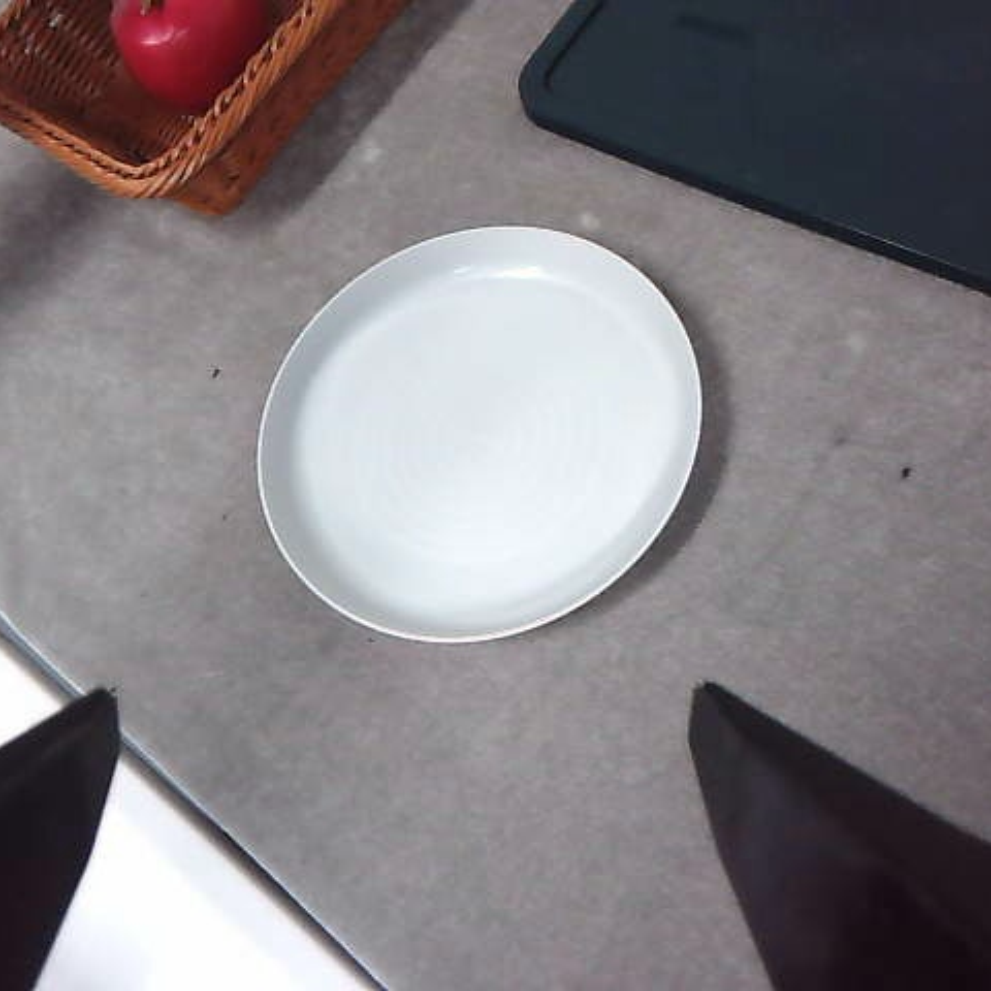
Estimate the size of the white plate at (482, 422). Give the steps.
Real span ≈ 18.5 cm
Edges: (318, 595), (639, 273)
Apparent span = √((639 - 318)² + (595 - 273)²) = 455 px
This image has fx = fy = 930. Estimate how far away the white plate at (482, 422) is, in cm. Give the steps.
Depth = focal length · real span / apparent span = 930 · 18.5 / 455 = 37.8 cm
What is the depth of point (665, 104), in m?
0.421
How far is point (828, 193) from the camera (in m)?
0.378
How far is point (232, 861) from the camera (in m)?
0.362
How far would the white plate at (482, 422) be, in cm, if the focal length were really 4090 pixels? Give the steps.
Depth = focal length · real span / apparent span = 4090 · 18.5 / 455 = 166.3 cm
